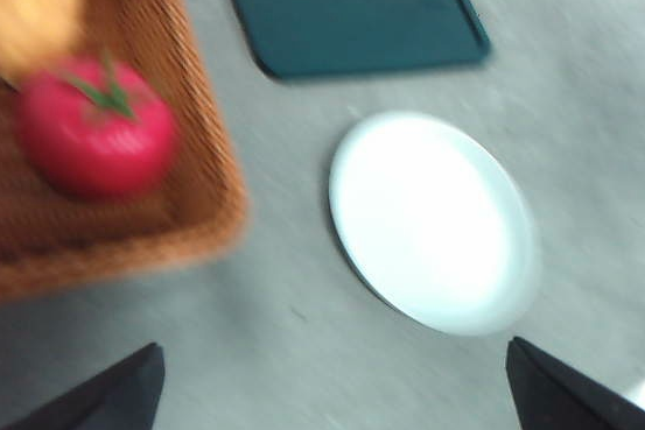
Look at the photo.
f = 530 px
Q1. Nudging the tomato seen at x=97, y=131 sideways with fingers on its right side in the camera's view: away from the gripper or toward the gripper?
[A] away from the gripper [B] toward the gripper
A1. [A] away from the gripper

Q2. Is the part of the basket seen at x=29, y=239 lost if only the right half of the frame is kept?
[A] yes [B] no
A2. [A] yes

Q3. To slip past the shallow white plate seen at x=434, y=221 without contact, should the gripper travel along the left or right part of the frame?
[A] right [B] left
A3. [B] left

